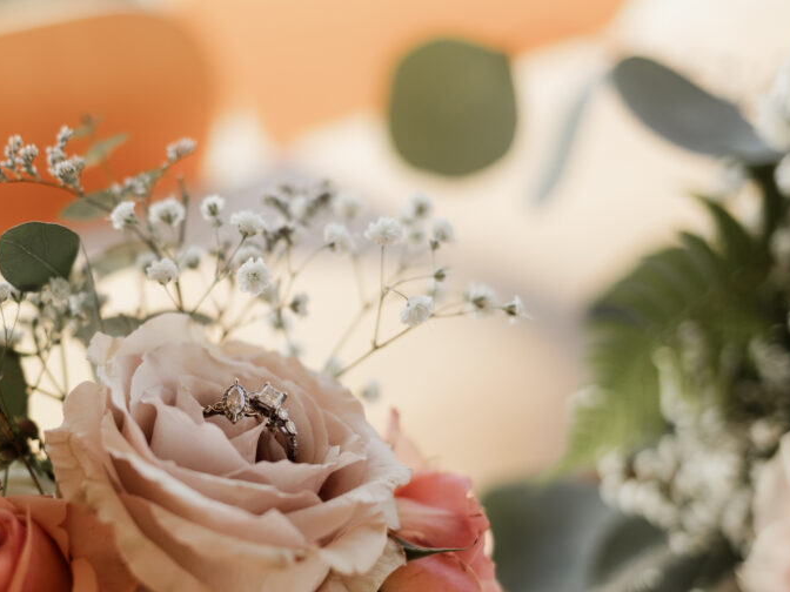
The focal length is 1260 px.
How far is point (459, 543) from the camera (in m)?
0.329
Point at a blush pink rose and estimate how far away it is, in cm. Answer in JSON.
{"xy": [227, 491], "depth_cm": 26.5}
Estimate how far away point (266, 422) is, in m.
0.287
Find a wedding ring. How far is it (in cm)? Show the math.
Pixel: (261, 410)
Edge pixels: (222, 394), (295, 432)
Size in pixels = √((295 - 222)² + (432 - 394)²) = 82 px
True size ≈ 1.9 cm
Depth = focal length · true size / size in pixels = 1260 · 1.9 / 82 = 29.2 cm
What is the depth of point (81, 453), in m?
0.279
